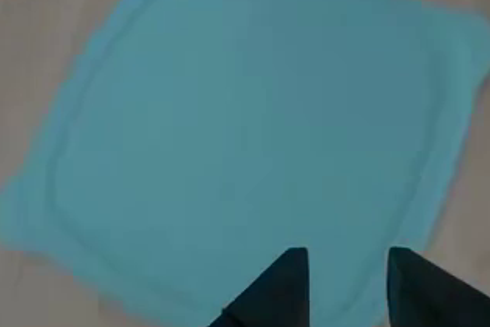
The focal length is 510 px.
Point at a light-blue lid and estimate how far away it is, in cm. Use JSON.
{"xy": [243, 136], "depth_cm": 20.7}
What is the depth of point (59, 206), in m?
0.205
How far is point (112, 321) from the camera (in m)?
0.190
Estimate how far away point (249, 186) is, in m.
0.201
